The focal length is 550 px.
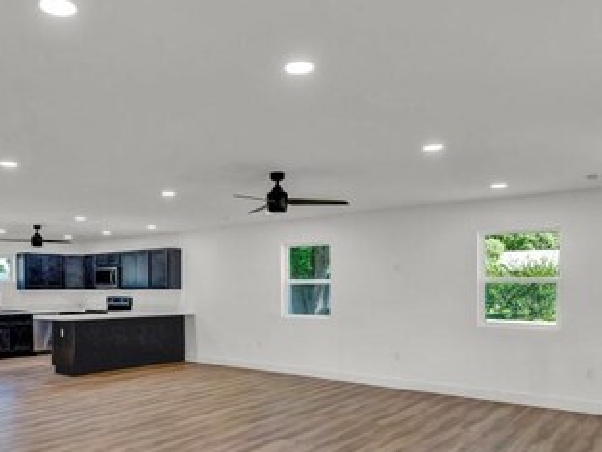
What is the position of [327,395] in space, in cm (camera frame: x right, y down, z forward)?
(31, 212, 678)

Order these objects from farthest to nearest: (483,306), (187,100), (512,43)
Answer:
1. (483,306)
2. (187,100)
3. (512,43)

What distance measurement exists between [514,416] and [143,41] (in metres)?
5.31

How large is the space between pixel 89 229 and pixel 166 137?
651 centimetres

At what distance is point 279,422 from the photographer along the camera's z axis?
5.31 metres

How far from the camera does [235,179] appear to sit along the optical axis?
215 inches

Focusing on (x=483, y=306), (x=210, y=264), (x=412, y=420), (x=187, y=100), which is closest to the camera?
(x=187, y=100)

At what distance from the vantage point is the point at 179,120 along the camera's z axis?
3516 millimetres

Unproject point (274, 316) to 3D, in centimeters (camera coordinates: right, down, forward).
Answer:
(-46, 146, 869)

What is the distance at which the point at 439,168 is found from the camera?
5.20 m

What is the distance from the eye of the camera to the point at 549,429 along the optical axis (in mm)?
5404

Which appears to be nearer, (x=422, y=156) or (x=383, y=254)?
(x=422, y=156)

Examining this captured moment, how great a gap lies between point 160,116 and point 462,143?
2.24 meters

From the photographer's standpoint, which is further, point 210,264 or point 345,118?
point 210,264

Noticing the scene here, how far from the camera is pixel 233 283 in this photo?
9.24m

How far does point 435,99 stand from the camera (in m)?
3.35

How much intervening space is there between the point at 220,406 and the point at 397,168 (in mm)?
3138

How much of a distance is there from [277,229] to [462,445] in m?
4.75

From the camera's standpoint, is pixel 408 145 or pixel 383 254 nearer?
pixel 408 145

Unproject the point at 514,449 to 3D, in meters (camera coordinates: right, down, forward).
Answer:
(1.75, 1.88, 4.71)

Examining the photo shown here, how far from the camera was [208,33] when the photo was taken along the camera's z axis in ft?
7.76

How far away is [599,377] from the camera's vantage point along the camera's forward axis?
20.2 feet

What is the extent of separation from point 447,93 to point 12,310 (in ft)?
33.2
